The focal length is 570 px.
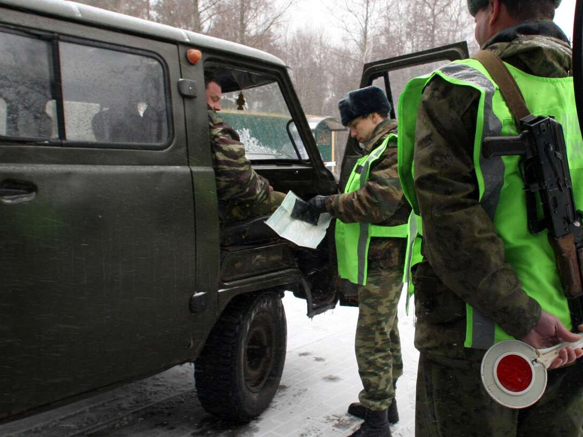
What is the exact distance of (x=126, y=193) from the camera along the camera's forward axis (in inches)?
96.1

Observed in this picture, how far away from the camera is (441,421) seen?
1.44 meters

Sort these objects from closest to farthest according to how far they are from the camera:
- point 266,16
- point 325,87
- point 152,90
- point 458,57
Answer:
point 152,90 → point 458,57 → point 266,16 → point 325,87

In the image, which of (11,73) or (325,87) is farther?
(325,87)

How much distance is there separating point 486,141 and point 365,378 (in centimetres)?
193

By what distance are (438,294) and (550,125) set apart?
51 cm

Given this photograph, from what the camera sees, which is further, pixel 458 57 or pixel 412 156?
pixel 458 57

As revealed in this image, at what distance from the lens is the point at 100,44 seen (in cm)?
245

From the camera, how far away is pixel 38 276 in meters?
2.18

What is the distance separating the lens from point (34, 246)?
85.3 inches

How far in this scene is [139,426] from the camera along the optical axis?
10.8ft

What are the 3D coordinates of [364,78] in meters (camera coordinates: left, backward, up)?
(-0.52, -3.95, 1.00)

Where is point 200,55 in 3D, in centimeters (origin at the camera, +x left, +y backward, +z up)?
(44, -279, 80)

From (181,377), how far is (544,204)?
3.28 metres

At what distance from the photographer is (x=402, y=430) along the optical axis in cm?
311

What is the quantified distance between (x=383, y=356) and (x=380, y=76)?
6.75ft

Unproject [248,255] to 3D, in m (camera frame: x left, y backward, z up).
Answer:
(0.22, -3.09, -0.19)

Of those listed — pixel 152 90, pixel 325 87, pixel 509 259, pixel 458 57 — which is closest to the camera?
pixel 509 259

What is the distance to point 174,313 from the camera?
265cm

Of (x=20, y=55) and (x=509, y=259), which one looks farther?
(x=20, y=55)

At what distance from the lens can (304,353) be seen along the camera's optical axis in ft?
14.4

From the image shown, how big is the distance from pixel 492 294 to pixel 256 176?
185 centimetres

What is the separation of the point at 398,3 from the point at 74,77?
19642 mm
